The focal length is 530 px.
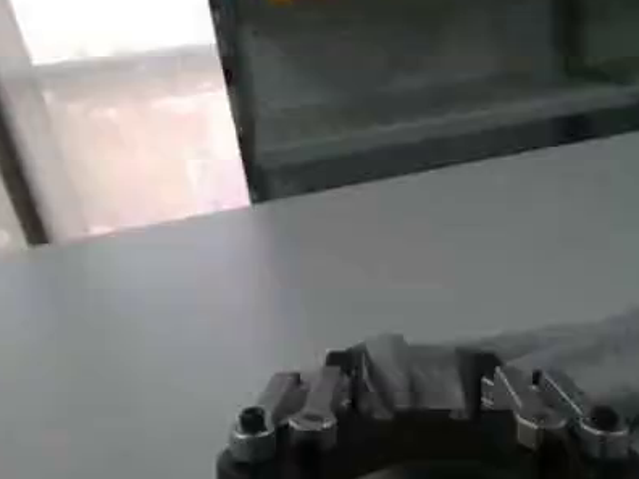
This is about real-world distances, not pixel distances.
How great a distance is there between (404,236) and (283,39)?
109.1cm

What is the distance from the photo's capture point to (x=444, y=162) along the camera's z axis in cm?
151.3

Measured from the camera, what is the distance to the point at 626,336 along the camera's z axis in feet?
0.889

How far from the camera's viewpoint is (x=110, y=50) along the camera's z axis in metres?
1.579

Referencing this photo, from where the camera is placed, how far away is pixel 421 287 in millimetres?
362

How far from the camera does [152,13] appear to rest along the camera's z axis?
5.070 ft

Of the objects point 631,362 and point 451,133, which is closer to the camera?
point 631,362

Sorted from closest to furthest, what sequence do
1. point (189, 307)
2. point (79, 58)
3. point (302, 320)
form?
point (302, 320)
point (189, 307)
point (79, 58)

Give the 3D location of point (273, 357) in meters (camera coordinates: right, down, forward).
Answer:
(-0.026, 0.069, 0.321)

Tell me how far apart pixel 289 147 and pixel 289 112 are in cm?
35.8

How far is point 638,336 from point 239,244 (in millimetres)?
332

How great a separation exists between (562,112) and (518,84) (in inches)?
9.67

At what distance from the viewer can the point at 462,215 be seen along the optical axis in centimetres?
47.0

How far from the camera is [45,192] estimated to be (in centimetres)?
171.7

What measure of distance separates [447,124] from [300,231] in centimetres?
73.5

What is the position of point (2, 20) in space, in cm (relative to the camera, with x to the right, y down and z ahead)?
(-85.8, -60.0, 153.9)

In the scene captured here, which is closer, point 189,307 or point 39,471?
point 39,471

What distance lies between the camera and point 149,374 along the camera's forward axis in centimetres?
32.8

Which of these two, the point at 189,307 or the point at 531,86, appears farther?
the point at 531,86

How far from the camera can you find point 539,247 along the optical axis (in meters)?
0.388

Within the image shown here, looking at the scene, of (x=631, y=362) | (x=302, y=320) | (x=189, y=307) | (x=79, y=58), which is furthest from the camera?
(x=79, y=58)

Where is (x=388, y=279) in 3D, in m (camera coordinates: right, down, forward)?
(0.050, 0.029, 0.381)

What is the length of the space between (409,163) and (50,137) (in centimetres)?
106.0
